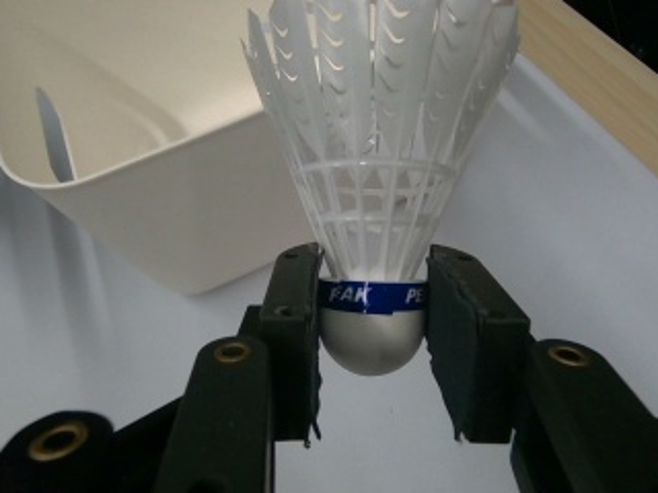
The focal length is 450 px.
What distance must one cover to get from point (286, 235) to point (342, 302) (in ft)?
0.64

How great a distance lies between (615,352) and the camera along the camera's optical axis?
26.4 centimetres

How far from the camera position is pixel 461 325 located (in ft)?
0.25

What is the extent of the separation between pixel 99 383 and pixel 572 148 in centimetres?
37.1

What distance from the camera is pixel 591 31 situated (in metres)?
0.42

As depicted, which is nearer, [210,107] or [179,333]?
[179,333]

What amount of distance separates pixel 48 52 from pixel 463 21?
0.30 m

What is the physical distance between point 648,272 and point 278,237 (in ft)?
0.78

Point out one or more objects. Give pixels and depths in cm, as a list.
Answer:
- shuttlecock (377, 155): 8.3 cm

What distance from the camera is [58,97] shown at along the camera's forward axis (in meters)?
0.28

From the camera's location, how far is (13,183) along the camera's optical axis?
0.37 meters

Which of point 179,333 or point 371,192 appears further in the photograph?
point 179,333

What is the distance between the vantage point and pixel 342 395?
271mm

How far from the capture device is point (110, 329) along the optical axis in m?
0.31

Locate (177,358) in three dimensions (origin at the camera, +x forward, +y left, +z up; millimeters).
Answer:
(293, 99, -74)

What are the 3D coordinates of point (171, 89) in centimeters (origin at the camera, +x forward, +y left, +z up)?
(35.6, 12.6, 12.6)

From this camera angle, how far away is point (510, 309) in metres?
0.07

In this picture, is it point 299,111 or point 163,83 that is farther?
point 163,83
